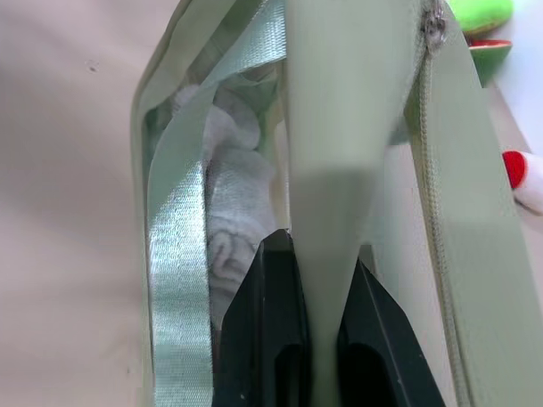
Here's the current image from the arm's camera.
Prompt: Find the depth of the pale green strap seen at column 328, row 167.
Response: 6.9 centimeters

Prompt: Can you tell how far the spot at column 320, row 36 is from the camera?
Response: 7.1 centimeters

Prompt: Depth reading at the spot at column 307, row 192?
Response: 7.0 centimeters

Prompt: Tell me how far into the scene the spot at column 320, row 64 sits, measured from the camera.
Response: 7.1 centimeters

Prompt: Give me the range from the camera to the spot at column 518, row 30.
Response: 54.4 centimeters

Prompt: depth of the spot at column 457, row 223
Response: 8.2 centimeters

